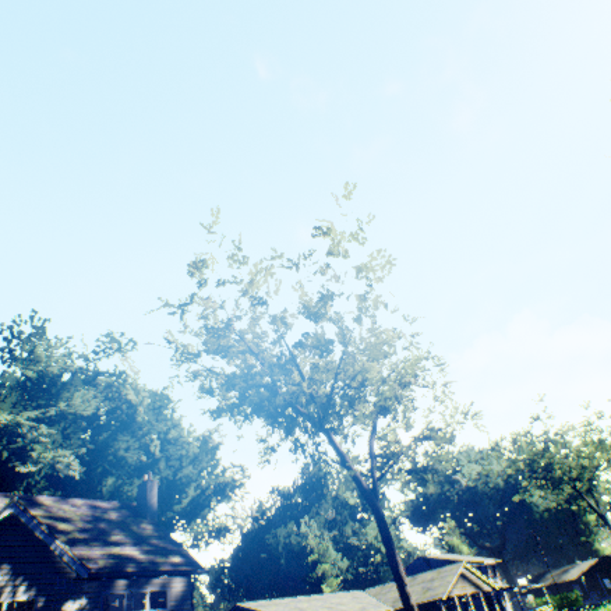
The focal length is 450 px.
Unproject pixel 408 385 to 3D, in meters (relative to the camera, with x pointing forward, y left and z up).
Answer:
(29.90, -7.00, -5.71)

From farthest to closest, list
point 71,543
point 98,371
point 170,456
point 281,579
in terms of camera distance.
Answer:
point 281,579, point 170,456, point 98,371, point 71,543

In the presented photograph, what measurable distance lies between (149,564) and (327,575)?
47.1m

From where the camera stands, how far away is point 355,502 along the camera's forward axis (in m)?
71.6

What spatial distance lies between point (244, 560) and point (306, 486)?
1515cm

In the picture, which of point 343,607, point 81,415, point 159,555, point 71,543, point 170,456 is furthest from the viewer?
point 170,456

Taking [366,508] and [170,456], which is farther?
[366,508]

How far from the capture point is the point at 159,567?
17587 millimetres

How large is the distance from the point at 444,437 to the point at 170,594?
14.7m

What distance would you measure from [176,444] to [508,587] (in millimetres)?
40922

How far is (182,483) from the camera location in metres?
55.9

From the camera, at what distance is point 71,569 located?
1540cm

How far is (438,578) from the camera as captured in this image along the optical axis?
3453 centimetres

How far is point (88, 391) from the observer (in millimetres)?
45161

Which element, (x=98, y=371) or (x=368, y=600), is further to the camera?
(x=98, y=371)

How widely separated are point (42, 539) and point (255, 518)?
6713 cm

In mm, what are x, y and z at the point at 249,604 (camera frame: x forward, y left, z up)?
(30121, 3953, -21326)

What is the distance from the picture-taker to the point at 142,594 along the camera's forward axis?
65.3ft

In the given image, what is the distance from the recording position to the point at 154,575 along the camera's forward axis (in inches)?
670

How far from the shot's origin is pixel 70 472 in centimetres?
3995

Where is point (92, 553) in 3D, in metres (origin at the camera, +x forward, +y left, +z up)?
(16.92, 8.29, -9.81)

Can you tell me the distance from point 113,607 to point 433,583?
24595 millimetres
